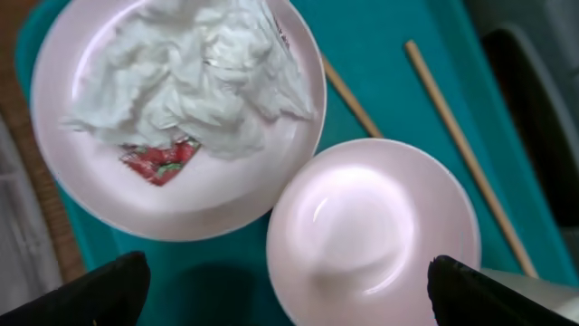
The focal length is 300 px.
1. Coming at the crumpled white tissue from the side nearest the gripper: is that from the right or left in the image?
Right
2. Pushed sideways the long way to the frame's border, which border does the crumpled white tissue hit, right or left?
Right
